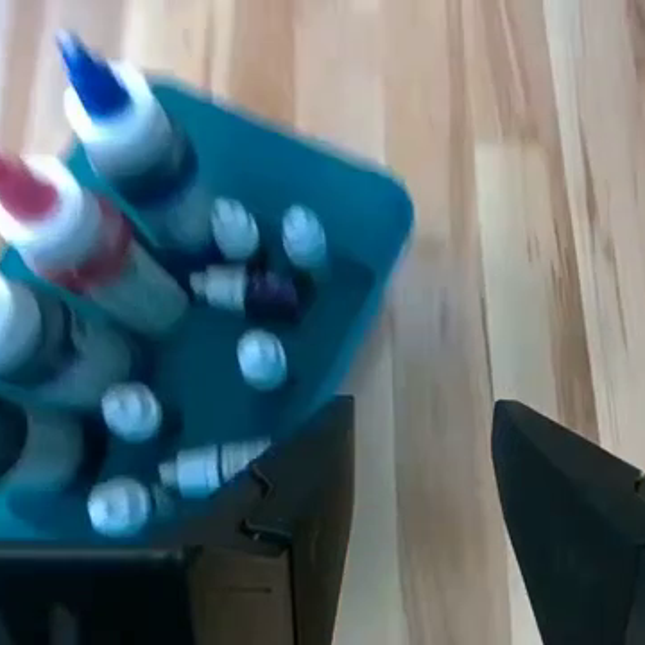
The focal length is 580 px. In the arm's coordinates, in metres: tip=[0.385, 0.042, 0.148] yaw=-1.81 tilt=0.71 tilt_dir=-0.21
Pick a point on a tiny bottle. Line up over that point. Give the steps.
Tiny bottle: pixel (9, 332)
Spot straight below the gripper: (417, 493)
Gap right in the picture ≈ -0.117 m
Gap up in the picture ≈ 0.036 m
Picture right, in the arm's axes = (cos(yaw), sin(yaw)) = (cos(-1.81), sin(-1.81)) = (-0.237, -0.972)
Picture up, in the arm's axes = (-sin(yaw), cos(yaw)) = (0.972, -0.237)
Move = gap right × picture right + gap up × picture up = -0.117 × (-0.237, -0.972) + 0.036 × (0.972, -0.237) = (0.063, 0.105) m
New position = tip + move = (0.385, 0.042) + (0.063, 0.105) = (0.448, 0.147) m
Distance to move = √(0.063² + 0.105²) = 0.122 m
Lined up before moving (within 0.02 m)? 0.122 ≥ 0.02, so no
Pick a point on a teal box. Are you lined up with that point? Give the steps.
Teal box: pixel (264, 167)
Spot straight below the gripper: (417, 493)
Gap right in the picture ≈ -0.059 m
Gap up in the picture ≈ 0.117 m
Picture right, in the arm's axes = (cos(yaw), sin(yaw)) = (cos(-1.81), sin(-1.81)) = (-0.237, -0.972)
Picture up, in the arm's axes = (-sin(yaw), cos(yaw)) = (0.972, -0.237)
Move = gap right × picture right + gap up × picture up = -0.059 × (-0.237, -0.972) + 0.117 × (0.972, -0.237) = (0.128, 0.030) m
New position = tip + move = (0.385, 0.042) + (0.128, 0.030) = (0.513, 0.072) m
Distance to move = √(0.128² + 0.030²) = 0.131 m
Lined up (within 0.02 m)? 0.131 ≥ 0.02, so no
